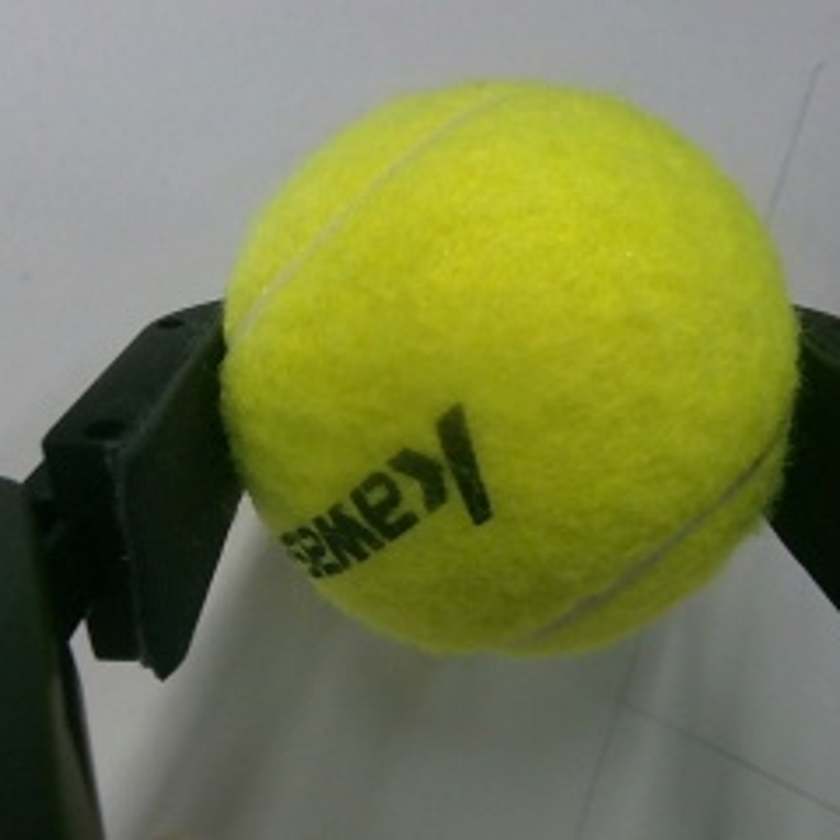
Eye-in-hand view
- camera range to the tennis ball: 7.3 cm.
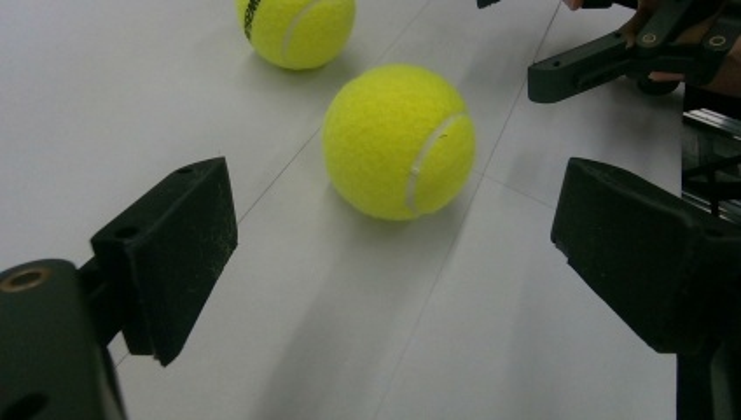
- camera range to the tennis ball near (397, 132): 13.8 cm.
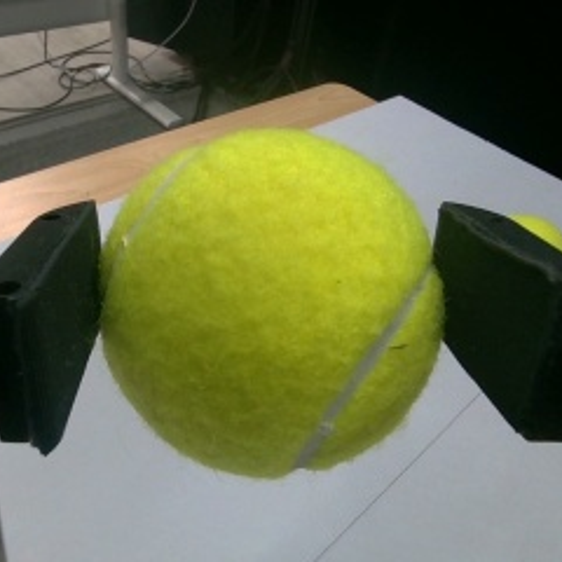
- camera range to the tennis ball near (270, 282): 8.6 cm.
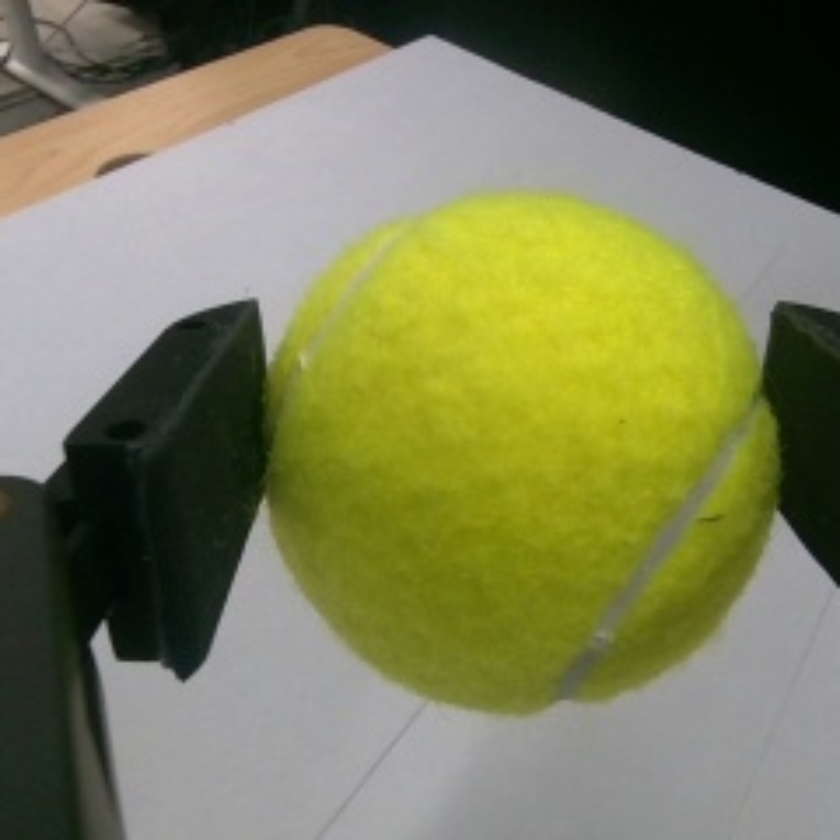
- camera range to the tennis ball: 8.6 cm.
